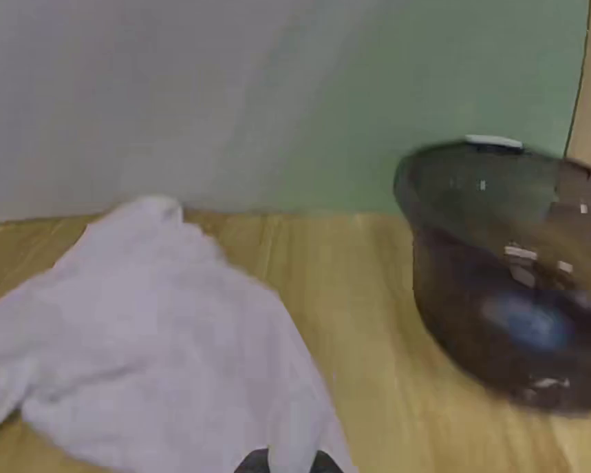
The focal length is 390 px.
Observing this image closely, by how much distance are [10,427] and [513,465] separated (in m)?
0.436

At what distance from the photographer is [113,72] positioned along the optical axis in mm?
517

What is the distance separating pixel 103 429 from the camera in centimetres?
26.5

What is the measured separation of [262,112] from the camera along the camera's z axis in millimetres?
551

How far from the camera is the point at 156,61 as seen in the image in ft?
1.681

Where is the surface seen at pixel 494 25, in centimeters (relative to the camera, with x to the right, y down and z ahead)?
(28.3, -31.4, 47.3)

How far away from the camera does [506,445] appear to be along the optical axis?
26.0 centimetres

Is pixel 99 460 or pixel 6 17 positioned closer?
pixel 99 460

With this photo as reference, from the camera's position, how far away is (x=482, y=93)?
523 mm

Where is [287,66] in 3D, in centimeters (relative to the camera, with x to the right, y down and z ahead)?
(-1.0, -23.9, 51.9)

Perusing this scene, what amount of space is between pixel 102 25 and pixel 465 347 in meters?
0.619

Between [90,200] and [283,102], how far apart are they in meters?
0.363

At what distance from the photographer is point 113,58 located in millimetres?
507

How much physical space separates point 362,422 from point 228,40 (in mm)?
497

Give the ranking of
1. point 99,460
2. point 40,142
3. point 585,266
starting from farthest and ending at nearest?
point 40,142
point 585,266
point 99,460

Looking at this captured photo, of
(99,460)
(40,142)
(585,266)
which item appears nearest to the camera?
(99,460)

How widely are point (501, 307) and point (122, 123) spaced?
1.833 feet

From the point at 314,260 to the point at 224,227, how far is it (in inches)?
6.23

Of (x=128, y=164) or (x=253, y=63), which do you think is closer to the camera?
(x=253, y=63)

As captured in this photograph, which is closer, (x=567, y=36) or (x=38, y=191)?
(x=567, y=36)

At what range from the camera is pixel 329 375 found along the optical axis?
1.089 ft

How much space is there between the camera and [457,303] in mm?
302

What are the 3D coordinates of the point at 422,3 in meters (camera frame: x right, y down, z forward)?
(0.174, -0.327, 0.469)
